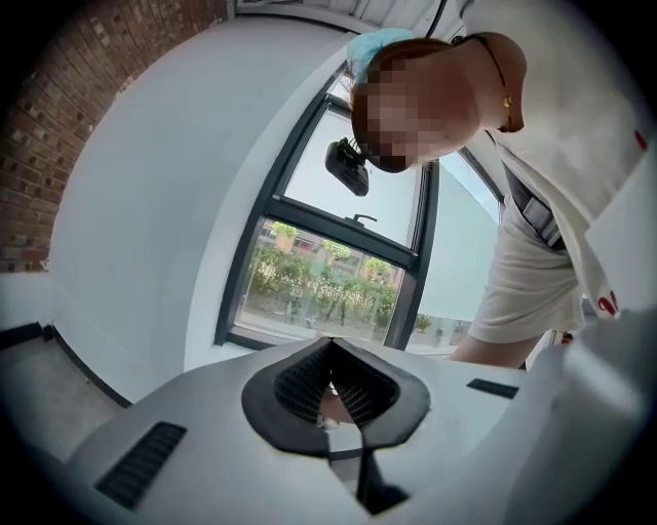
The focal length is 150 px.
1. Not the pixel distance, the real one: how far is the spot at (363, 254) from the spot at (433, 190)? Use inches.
Approximately 27.1 inches
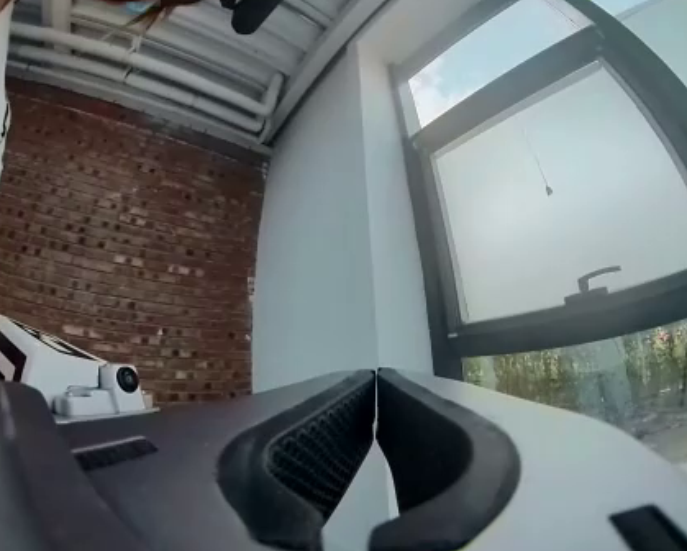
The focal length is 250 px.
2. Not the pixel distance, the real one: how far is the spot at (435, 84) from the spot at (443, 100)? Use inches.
Approximately 6.7 inches
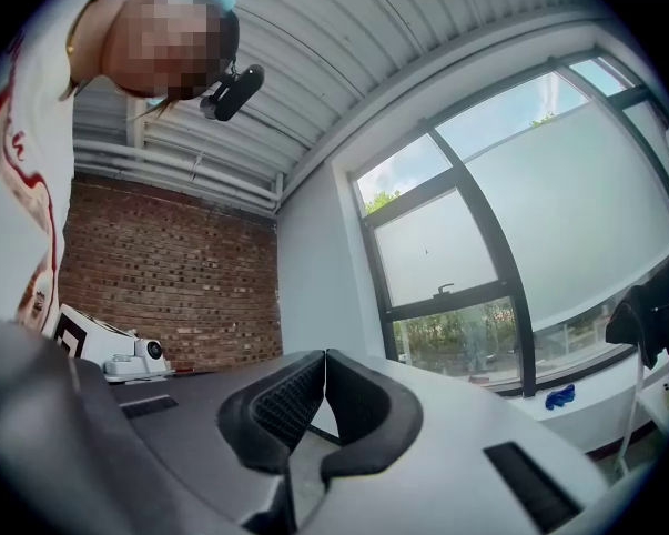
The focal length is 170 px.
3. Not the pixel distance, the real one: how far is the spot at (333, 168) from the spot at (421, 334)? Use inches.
Approximately 68.8 inches
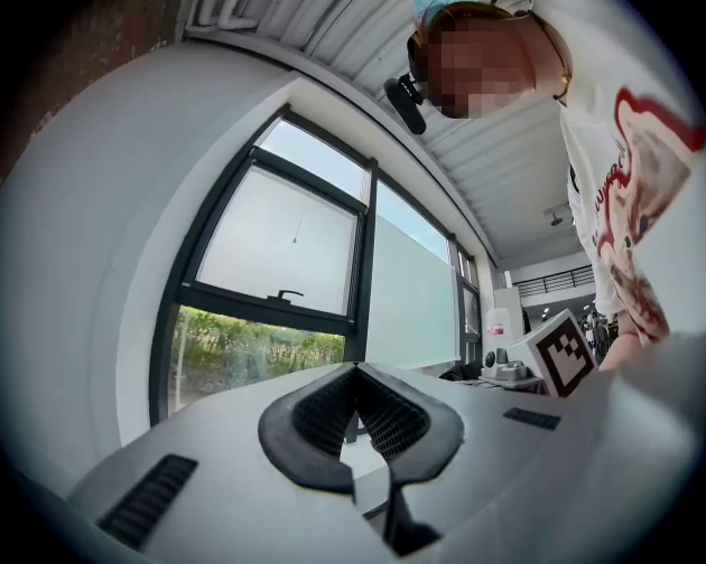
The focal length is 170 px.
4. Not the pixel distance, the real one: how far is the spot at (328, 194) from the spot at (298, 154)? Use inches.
Approximately 17.5 inches
